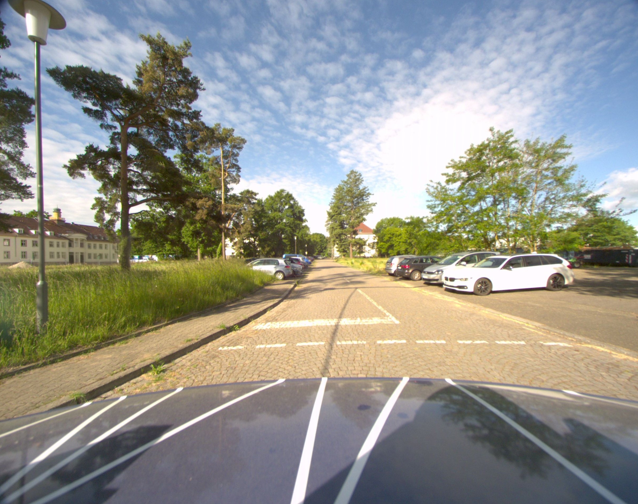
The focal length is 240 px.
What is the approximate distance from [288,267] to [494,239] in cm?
1596

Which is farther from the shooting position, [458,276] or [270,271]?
[270,271]

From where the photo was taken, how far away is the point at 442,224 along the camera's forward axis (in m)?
18.7

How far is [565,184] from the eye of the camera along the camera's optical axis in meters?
17.0

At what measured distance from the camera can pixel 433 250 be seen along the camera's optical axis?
18416 mm

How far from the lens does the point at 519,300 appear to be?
8287mm

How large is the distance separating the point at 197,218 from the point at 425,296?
43.3 ft

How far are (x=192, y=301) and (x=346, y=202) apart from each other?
74.5 meters

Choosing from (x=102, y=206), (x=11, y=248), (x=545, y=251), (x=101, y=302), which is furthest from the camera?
(x=11, y=248)

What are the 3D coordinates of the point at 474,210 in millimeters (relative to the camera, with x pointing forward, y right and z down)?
(18928, 12359, -3253)

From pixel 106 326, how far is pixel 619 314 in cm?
1190

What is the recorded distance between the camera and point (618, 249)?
21.4m

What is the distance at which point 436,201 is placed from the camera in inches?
694

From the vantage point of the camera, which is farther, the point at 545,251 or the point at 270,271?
the point at 545,251

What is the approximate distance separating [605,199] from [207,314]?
23746 mm

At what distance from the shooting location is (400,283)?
14579 mm

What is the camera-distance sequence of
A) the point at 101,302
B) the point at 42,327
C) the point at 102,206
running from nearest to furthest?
the point at 42,327
the point at 101,302
the point at 102,206

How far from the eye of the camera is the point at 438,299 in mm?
9379

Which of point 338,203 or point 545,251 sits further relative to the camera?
point 338,203

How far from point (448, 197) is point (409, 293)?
1204 cm

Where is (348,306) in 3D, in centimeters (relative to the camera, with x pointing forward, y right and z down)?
(793, 99, 181)

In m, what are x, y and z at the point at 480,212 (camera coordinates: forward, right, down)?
(16.50, 11.19, -2.70)

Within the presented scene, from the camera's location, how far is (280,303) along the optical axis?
8.60m
